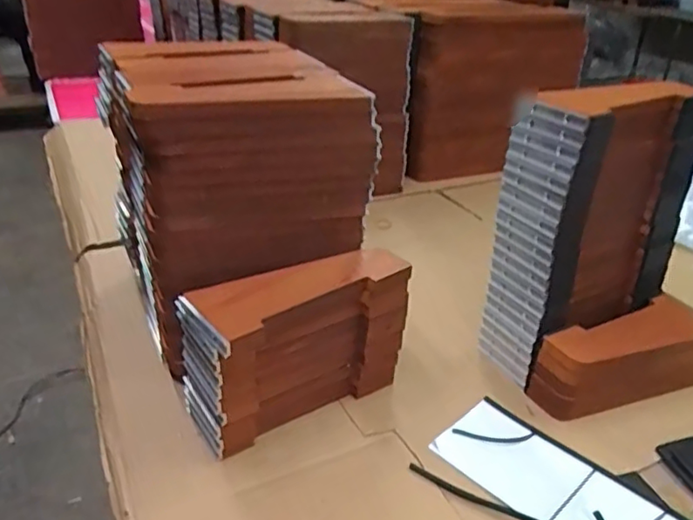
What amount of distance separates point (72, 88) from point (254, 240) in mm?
1413

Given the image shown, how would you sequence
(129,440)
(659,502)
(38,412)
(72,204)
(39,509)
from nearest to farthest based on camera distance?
(659,502)
(129,440)
(72,204)
(39,509)
(38,412)

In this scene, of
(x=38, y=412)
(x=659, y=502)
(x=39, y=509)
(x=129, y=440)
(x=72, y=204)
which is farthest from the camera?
(x=38, y=412)

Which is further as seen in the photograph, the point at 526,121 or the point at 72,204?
the point at 72,204

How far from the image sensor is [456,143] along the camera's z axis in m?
1.188

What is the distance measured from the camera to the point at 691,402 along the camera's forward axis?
640mm

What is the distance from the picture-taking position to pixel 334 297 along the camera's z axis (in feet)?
1.779

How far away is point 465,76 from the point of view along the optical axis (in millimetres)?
1141

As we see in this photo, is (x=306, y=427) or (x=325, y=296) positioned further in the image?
(x=306, y=427)

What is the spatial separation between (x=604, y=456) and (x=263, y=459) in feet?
1.077

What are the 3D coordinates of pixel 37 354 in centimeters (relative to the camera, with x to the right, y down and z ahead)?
(-89.2, 27.3, 174.0)

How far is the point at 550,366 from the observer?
0.610 m

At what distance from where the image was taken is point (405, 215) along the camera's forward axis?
106.5cm

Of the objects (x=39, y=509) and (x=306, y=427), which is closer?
(x=306, y=427)

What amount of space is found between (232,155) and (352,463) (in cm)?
30.3

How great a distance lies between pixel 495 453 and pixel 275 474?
0.210 metres

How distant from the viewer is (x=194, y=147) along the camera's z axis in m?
0.514

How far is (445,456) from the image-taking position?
1.871 ft

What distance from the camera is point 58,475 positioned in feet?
4.639

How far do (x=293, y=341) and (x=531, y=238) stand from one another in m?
0.262

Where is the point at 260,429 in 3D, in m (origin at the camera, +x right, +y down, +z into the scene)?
(-0.082, 0.162, 0.570)

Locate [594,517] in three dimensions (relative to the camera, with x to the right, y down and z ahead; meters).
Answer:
(0.206, 0.215, 0.492)

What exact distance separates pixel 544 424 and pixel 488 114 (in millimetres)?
733
